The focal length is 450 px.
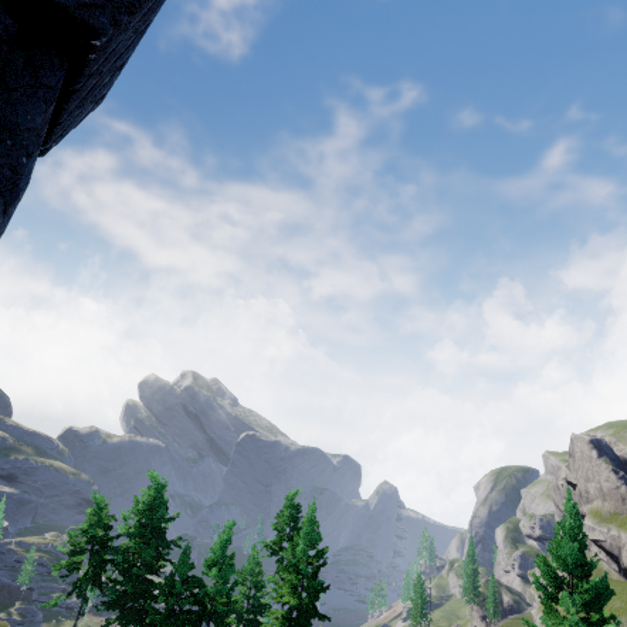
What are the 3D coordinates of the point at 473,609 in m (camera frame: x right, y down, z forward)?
(27.37, 51.09, 75.41)

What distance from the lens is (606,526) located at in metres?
64.6

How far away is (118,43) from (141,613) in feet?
122

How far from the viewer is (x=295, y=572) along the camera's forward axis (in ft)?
110

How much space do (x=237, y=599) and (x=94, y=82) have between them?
107 ft

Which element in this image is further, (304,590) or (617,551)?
(617,551)

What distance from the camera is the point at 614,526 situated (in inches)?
2505

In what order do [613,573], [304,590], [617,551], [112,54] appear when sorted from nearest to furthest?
[112,54] < [304,590] < [617,551] < [613,573]

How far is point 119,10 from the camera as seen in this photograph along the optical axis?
7.09 ft

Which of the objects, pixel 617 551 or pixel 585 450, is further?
pixel 585 450

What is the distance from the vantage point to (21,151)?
2.00 meters

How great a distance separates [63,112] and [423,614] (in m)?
90.6

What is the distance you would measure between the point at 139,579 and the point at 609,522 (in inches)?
2634

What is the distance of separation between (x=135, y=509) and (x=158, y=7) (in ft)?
115

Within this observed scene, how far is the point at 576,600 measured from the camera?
21.7m

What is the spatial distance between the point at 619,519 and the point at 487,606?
25070 mm

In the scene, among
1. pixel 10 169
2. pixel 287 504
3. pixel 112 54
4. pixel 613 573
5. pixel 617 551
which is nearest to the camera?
pixel 10 169

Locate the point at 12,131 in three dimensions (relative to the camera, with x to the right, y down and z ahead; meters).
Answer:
(-1.30, -0.77, 1.99)

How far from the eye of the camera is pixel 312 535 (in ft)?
108

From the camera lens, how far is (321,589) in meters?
33.0

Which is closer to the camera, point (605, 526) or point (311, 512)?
point (311, 512)

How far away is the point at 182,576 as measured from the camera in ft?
92.1

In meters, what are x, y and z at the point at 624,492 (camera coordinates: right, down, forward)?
(45.08, 26.28, 64.49)
